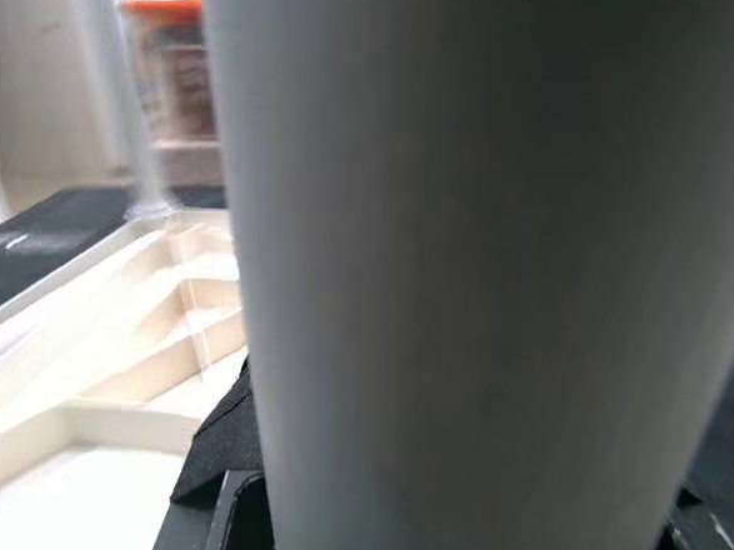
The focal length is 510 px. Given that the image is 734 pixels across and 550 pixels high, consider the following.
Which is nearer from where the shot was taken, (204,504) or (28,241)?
(204,504)

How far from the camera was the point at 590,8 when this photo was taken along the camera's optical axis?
0.035 meters

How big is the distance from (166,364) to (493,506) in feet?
1.031

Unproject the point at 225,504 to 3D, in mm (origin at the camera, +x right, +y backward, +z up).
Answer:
(-18, -63, -28)

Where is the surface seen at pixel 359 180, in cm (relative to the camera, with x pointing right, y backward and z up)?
(-0.1, -4.3, 0.8)

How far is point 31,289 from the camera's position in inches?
15.44

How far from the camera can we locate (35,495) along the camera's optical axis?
0.882ft

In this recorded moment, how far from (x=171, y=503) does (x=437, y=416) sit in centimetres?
3.7

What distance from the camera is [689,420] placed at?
5.4cm

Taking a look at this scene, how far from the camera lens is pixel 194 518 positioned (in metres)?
0.062

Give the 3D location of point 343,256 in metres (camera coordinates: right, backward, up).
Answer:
(-0.002, -0.047, 0.002)

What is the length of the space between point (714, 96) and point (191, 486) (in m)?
0.069

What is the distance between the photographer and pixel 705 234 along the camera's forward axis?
0.142 feet

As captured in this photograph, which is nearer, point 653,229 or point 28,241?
point 653,229

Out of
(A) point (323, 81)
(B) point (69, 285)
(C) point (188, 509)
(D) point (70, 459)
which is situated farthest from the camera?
(B) point (69, 285)

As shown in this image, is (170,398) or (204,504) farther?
(170,398)

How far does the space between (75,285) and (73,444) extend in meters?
0.155

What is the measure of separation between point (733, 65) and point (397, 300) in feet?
0.105

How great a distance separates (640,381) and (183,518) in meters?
0.054

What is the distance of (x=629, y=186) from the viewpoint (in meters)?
0.041

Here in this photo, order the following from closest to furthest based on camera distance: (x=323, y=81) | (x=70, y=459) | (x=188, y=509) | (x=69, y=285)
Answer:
1. (x=323, y=81)
2. (x=188, y=509)
3. (x=70, y=459)
4. (x=69, y=285)

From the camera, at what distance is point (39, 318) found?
365 mm

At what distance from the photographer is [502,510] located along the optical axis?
2.18 inches
